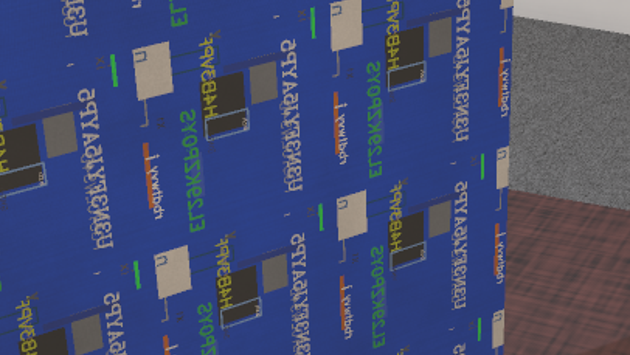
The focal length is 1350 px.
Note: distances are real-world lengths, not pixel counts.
Based on this photo, what's the distance between the point at (436, 301) and the point at (242, 58)? -> 132 mm
Work out how far the point at (42, 304) is from the camera's viewpoint. -> 404 mm
What's the depth to the point at (321, 123)? -> 437 mm
So is the point at (377, 194) further from the camera than 200 mm, would you say? True or false? -> true
